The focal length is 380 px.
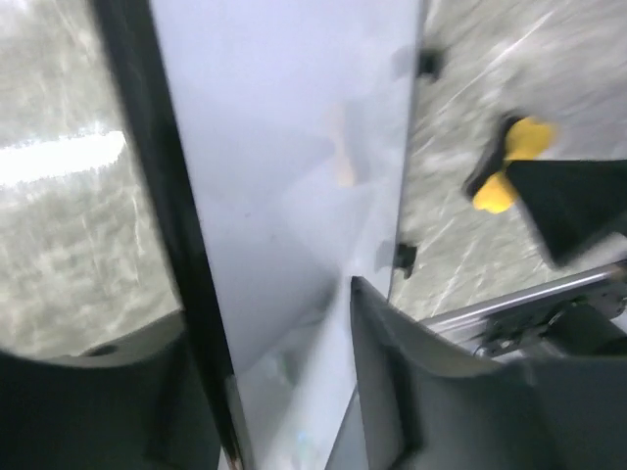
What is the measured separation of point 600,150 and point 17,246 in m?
0.452

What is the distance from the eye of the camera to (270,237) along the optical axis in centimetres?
9.1

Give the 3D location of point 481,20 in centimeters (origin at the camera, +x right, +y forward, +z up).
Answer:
(10.7, 24.0, 13.8)

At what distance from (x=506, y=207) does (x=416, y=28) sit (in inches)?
6.18

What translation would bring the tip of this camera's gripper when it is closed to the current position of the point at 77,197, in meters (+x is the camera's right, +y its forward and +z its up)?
(-0.137, 0.083, 0.042)

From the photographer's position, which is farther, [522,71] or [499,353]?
[499,353]

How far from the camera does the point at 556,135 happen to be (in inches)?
12.09

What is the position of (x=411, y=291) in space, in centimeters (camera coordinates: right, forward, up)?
(9.4, 36.0, -5.1)

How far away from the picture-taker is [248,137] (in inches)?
2.91

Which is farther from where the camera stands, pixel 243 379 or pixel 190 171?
pixel 243 379

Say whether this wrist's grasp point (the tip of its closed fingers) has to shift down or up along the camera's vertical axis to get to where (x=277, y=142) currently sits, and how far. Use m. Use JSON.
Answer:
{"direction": "up", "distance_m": 0.039}

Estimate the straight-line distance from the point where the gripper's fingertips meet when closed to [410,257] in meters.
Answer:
0.182

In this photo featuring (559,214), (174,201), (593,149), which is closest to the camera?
(174,201)

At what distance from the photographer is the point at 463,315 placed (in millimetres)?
403

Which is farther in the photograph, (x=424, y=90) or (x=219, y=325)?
(x=424, y=90)

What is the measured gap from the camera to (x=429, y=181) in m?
0.297

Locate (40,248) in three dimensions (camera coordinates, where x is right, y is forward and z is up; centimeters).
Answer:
(-17.3, 24.2, -0.7)

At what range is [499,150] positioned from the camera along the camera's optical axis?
0.972 feet

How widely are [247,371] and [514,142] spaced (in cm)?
26.4

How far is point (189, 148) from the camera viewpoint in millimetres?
61

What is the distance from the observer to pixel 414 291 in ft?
1.187

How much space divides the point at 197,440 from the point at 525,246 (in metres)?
0.369

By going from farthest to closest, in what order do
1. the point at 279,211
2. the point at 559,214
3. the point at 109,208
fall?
the point at 109,208, the point at 559,214, the point at 279,211

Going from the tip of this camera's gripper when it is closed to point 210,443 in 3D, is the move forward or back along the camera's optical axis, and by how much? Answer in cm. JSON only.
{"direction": "back", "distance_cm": 4.9}

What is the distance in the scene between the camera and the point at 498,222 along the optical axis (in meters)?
0.342

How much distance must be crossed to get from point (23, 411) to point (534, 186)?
0.846 feet

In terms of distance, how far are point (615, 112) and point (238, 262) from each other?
0.367 metres
